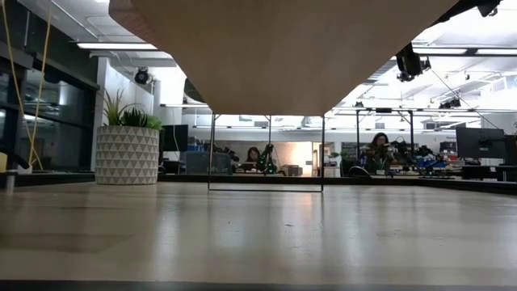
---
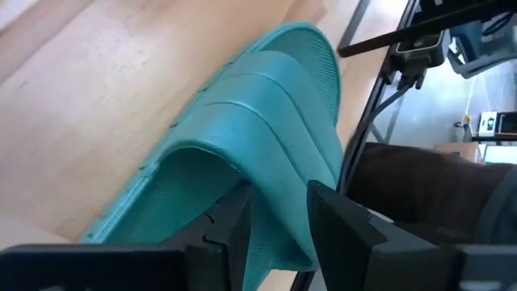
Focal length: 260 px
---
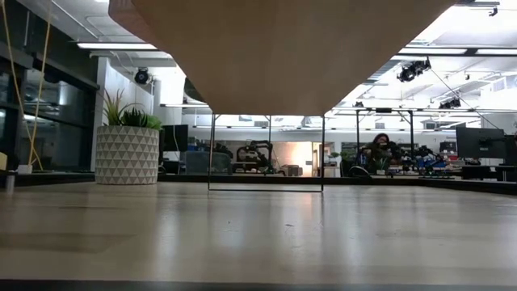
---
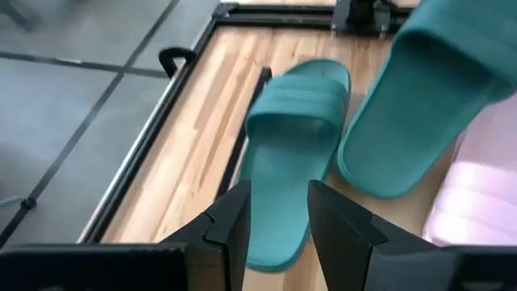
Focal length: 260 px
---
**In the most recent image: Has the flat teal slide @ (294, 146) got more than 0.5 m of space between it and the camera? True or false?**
False

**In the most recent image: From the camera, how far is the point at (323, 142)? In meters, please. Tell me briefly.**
Roughly 0.268 m.

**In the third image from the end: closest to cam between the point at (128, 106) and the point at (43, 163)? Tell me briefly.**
The point at (43, 163), it seems.

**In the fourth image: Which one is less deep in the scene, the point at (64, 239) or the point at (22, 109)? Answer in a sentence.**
The nearer one is the point at (64, 239).

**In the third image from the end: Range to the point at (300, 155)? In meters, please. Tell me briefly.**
0.123 m, roughly.

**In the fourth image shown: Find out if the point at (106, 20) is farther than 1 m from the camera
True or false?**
True

